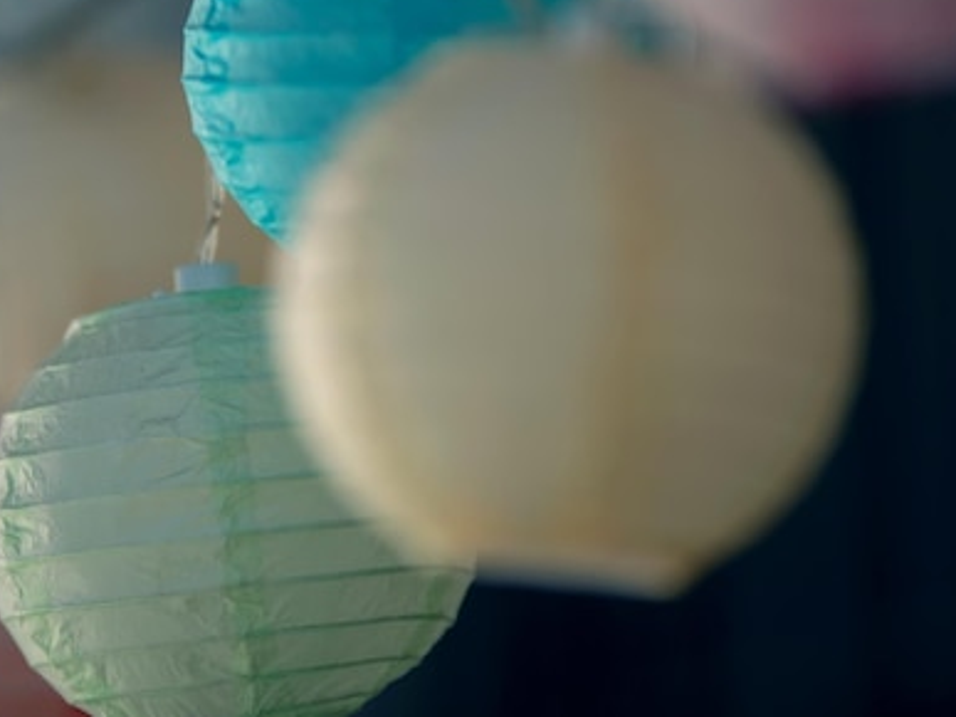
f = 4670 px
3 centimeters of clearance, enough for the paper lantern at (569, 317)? Nope.
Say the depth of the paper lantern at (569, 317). About 59.7 centimeters.
